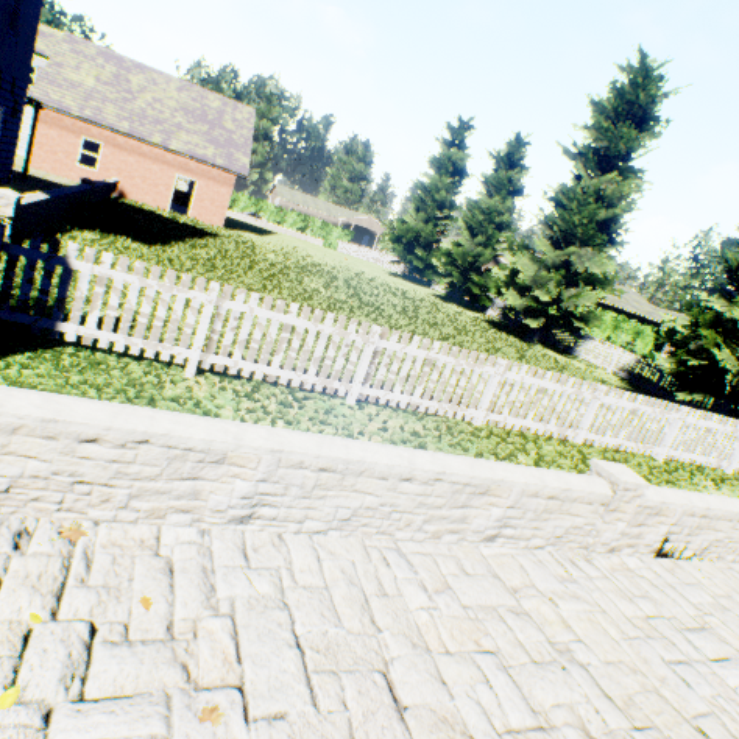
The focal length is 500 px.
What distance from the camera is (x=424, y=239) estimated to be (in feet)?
119

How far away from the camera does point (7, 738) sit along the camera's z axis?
2.26 m

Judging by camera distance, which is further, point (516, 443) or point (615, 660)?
point (516, 443)

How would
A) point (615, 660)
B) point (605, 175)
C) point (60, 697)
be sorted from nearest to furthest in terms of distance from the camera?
point (60, 697) < point (615, 660) < point (605, 175)

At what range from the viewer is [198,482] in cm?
379

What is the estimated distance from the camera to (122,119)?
26.3 metres

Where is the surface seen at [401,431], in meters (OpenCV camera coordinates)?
(0.46, 0.88, 7.50)

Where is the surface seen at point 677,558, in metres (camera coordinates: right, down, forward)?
(3.80, 2.31, 6.42)

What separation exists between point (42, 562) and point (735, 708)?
5.18 m

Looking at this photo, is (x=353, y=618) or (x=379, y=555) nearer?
(x=353, y=618)

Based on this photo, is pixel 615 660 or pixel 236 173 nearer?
pixel 615 660

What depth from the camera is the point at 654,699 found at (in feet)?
12.9

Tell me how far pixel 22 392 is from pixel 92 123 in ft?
93.1

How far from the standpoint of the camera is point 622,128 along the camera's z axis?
21.2m

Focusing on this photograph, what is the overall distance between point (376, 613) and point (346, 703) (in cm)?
79

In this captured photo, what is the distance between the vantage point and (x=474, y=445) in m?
8.04

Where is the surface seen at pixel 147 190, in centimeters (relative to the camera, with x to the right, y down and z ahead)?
(-1271, -1026, 2757)

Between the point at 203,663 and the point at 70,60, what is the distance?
113 ft

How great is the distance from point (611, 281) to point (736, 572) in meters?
18.0

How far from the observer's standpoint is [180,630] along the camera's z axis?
3.05m

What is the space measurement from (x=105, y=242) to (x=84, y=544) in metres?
12.0

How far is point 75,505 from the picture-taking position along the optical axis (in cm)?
353

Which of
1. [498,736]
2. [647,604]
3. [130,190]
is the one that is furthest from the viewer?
[130,190]
